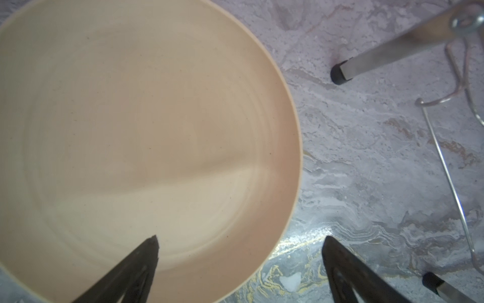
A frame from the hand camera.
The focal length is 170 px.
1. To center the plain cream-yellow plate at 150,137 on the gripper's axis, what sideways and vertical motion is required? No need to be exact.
It's 7 cm left and 4 cm up in the gripper's frame.
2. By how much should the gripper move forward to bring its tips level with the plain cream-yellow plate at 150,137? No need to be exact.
6 cm in the pointing direction.
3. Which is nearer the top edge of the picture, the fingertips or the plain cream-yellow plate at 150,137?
The plain cream-yellow plate at 150,137 is closer to the top edge than the fingertips.
